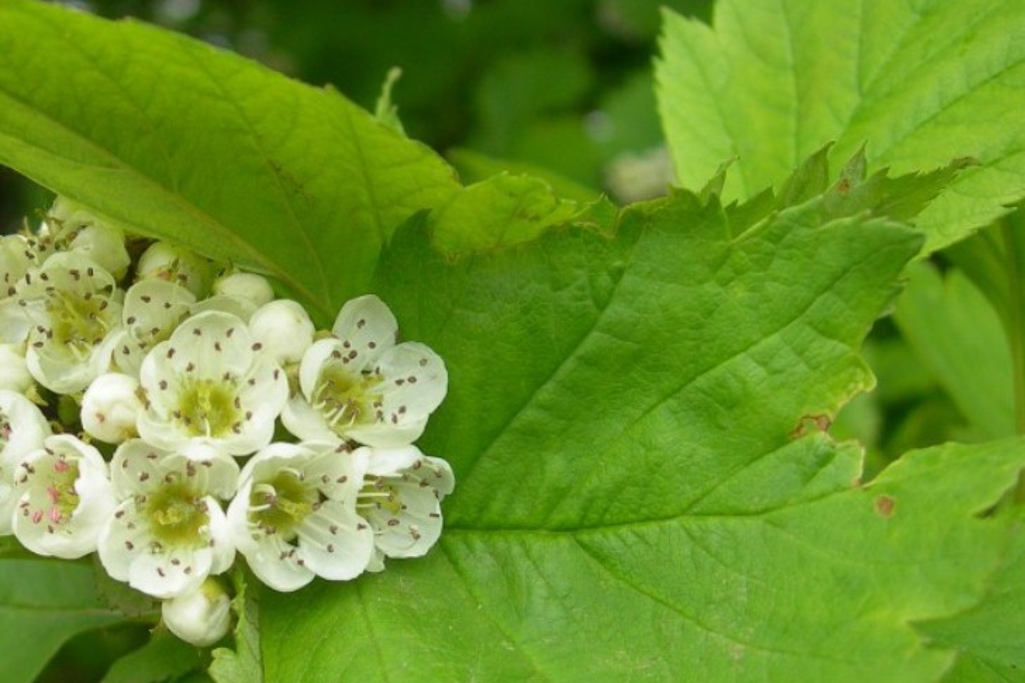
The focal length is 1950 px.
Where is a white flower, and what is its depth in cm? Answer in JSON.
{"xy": [168, 518], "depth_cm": 18.1}
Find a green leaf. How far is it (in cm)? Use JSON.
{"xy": [627, 555], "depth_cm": 17.2}
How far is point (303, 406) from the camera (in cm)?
17.9
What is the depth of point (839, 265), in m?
0.164
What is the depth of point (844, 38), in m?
0.209
